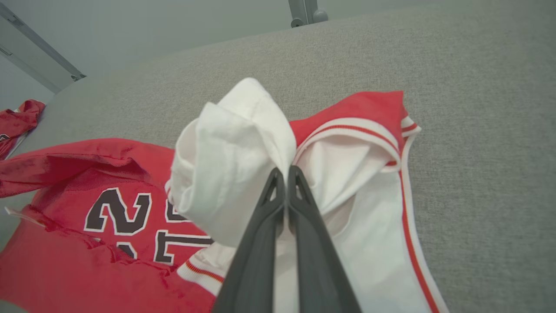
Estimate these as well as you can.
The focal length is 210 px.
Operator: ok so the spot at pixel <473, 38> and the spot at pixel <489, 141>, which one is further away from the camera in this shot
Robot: The spot at pixel <473, 38> is more distant.
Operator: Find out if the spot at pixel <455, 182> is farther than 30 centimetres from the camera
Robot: No.
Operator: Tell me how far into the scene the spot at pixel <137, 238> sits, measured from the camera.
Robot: Close to 18.1 centimetres.
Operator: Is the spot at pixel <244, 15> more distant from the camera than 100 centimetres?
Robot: No.
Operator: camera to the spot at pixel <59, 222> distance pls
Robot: Roughly 21.9 centimetres.
